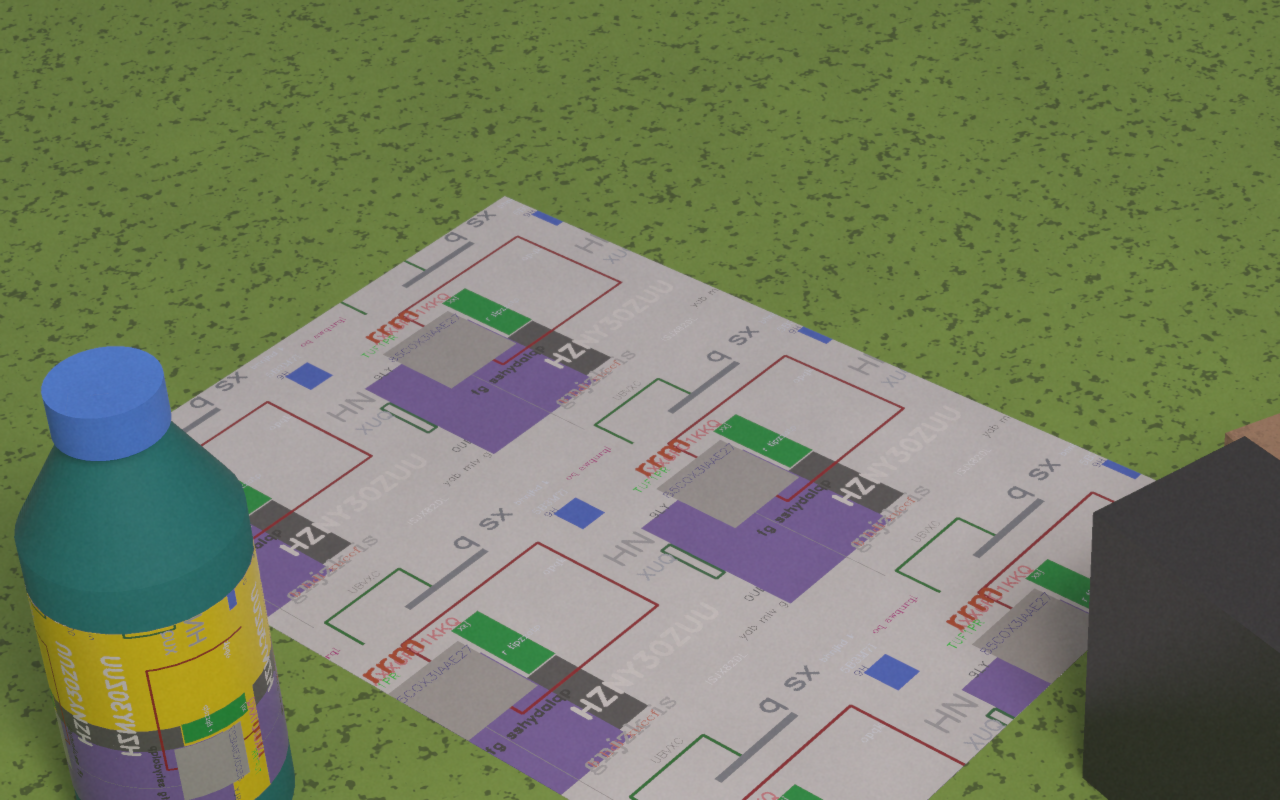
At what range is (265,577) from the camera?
2.905ft

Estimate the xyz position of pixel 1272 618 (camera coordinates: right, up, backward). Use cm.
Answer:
(15.0, -5.2, -70.5)

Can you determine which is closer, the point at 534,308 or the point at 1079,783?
the point at 1079,783

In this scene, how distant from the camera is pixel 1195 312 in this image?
0.966 m

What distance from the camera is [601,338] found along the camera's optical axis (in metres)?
0.974

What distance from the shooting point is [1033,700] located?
32.39 inches

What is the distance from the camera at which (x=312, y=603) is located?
0.874 m

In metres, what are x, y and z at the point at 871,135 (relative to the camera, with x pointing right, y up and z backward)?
(0.083, 0.095, -1.065)

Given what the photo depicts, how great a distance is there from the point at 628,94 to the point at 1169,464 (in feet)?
0.944

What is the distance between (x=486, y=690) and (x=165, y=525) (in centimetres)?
13.9

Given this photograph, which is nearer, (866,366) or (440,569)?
(440,569)

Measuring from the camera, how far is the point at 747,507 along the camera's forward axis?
0.898 m

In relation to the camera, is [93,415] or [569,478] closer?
[93,415]

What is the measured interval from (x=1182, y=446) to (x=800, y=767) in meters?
0.182

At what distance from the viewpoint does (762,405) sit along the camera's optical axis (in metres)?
0.939

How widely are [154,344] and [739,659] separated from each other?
25.5cm

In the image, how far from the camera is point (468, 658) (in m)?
0.851
